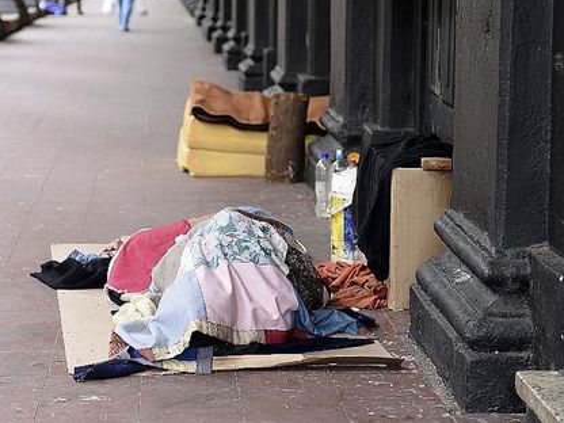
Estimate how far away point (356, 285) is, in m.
5.023
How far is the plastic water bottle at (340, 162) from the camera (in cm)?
572.7
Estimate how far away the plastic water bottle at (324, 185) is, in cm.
636.7
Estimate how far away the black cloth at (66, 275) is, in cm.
521.5
